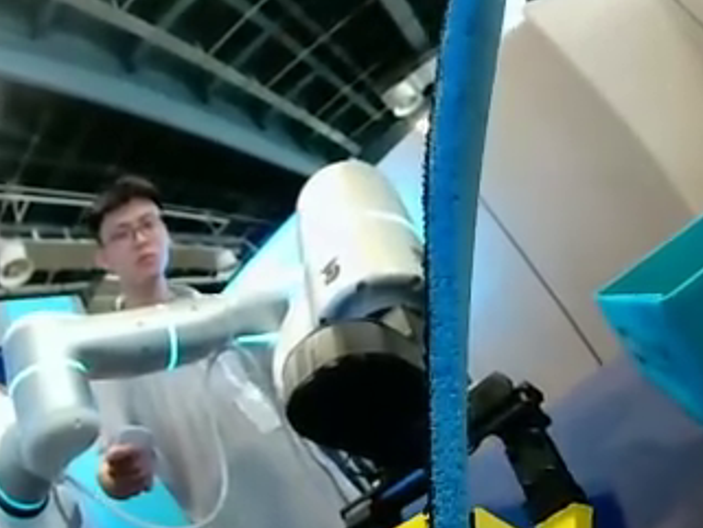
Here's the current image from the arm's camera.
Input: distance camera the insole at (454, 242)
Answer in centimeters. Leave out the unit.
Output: 7.2
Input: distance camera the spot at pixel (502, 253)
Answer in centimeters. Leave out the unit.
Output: 188.0
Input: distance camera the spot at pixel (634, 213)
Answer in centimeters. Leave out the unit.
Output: 144.4
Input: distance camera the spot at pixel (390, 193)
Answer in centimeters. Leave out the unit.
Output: 38.9
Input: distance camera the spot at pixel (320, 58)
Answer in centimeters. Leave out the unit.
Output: 596.5
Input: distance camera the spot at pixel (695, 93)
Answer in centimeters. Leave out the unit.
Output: 135.8
